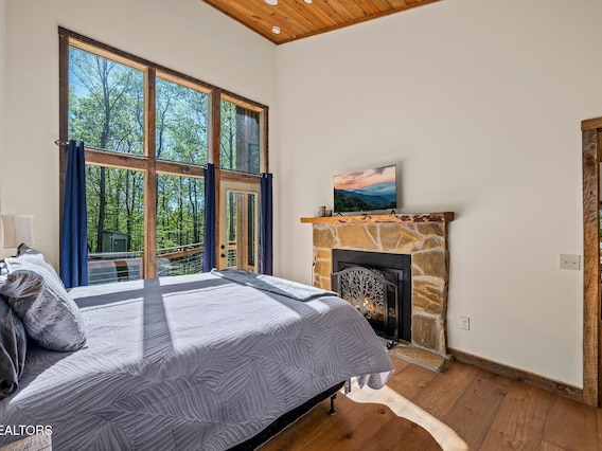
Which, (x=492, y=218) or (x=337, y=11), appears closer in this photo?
(x=492, y=218)

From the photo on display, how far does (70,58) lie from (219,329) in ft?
10.5

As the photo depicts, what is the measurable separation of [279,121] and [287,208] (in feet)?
4.47

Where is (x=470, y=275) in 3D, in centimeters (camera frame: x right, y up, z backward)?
(159, -48, -290)

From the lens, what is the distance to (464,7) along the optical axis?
2.96 meters

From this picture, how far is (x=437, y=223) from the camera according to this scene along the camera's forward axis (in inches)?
117

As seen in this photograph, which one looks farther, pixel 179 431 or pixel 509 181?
pixel 509 181

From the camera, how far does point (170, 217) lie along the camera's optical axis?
362 centimetres

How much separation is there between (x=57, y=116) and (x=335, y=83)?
3111mm

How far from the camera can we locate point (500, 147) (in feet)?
8.93

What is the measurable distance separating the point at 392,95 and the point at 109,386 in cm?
358

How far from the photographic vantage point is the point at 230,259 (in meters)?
4.25

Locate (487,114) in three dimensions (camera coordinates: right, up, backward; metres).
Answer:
(1.70, 1.01, -2.81)

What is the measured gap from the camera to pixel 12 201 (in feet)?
8.36

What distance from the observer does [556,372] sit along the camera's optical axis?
246 cm

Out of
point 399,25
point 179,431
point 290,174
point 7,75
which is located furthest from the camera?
point 290,174

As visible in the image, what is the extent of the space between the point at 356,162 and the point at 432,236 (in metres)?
1.31

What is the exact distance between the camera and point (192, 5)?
3.72 m

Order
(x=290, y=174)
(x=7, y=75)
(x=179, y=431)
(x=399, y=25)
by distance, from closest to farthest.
(x=179, y=431) → (x=7, y=75) → (x=399, y=25) → (x=290, y=174)

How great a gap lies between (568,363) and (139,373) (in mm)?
3029

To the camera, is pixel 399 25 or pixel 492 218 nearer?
pixel 492 218

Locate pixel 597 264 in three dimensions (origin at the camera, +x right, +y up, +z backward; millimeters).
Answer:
(2160, -283, -2255)

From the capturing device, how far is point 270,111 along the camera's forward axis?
15.3ft
